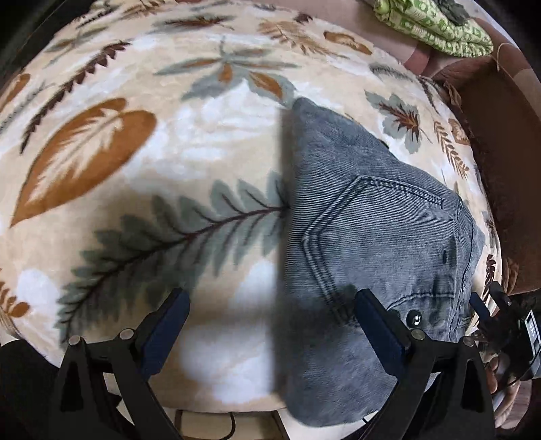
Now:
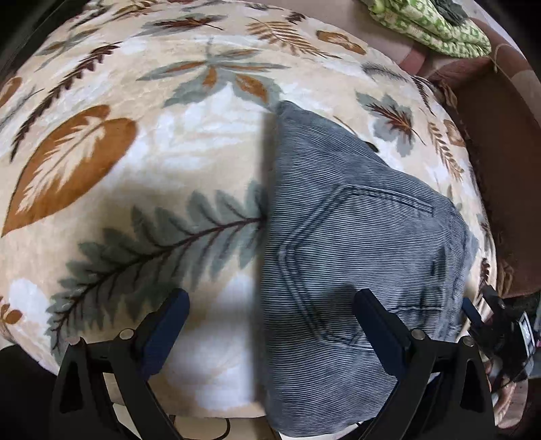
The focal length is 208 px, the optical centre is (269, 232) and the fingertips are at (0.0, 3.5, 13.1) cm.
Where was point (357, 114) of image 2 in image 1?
[367, 112]
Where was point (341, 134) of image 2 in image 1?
[355, 130]
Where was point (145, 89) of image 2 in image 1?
[162, 83]
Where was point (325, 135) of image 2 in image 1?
[341, 129]
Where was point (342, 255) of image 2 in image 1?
[362, 241]
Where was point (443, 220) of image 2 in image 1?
[451, 213]
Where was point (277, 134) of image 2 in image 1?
[294, 128]
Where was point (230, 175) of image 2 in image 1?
[251, 166]
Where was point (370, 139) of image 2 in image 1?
[379, 136]
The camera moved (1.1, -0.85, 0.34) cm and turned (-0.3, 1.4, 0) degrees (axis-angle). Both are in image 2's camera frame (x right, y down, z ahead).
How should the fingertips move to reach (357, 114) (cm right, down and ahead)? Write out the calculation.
Match in image 1: (367, 112)
Lens distortion: too large to triangulate
Depth by eye ≈ 21.1 cm
Right of the camera ≈ 10.9 cm
Down from the camera ≈ -14.6 cm
Offset = (right, down, depth) - fingertips = (10.9, -14.6, 21.1) - (0.0, 3.5, 13.1) = (10.9, -18.1, 8.0) cm
Between the fingers? no
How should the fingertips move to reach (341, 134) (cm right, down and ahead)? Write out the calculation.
Match in image 1: (355, 130)
Lens distortion: too large to triangulate
Depth by eye ≈ 14.1 cm
Right of the camera ≈ 5.6 cm
Down from the camera ≈ -7.6 cm
Offset = (right, down, depth) - fingertips = (5.6, -7.6, 14.1) - (0.0, 3.5, 13.1) = (5.6, -11.1, 1.0) cm
Between the fingers? no
